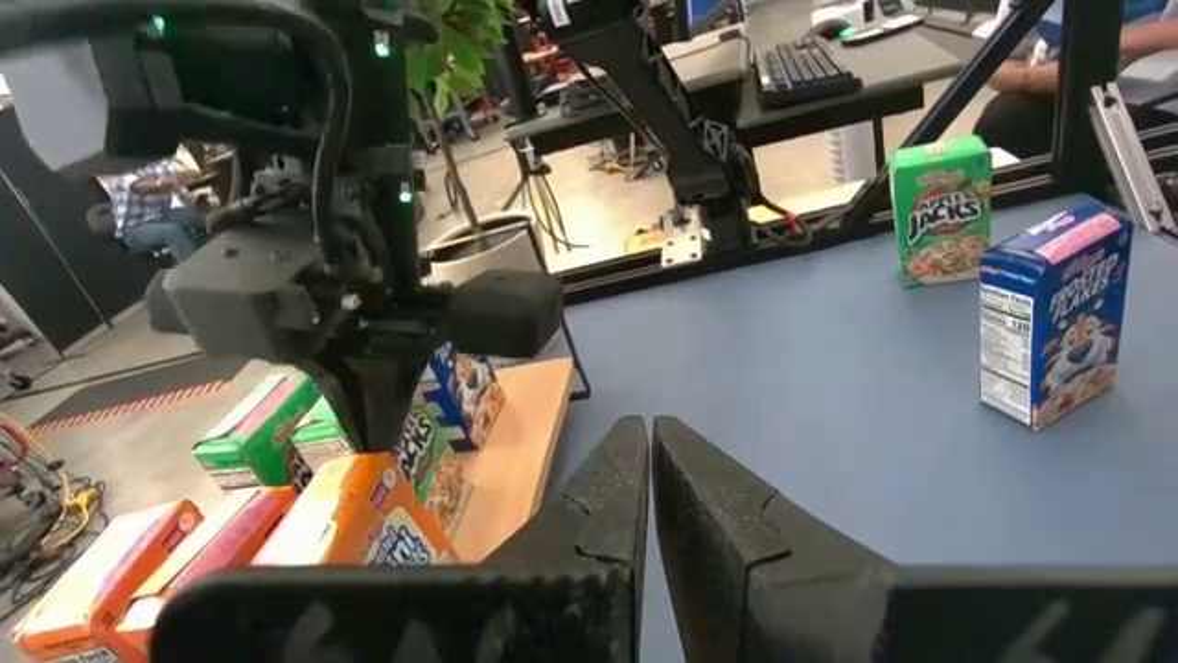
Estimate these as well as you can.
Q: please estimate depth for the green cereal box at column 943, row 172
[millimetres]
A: Depth: 499 millimetres.
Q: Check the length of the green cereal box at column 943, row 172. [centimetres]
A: I'd put the green cereal box at column 943, row 172 at 12.6 centimetres.
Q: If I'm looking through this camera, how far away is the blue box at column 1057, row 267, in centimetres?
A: About 33.4 centimetres from the camera.
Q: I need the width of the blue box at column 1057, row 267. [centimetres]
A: Best guess: 8.3 centimetres.
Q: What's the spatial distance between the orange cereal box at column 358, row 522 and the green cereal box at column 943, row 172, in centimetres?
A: Best guess: 51.3 centimetres.
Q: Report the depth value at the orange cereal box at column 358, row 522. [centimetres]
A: I'd estimate 26.5 centimetres.
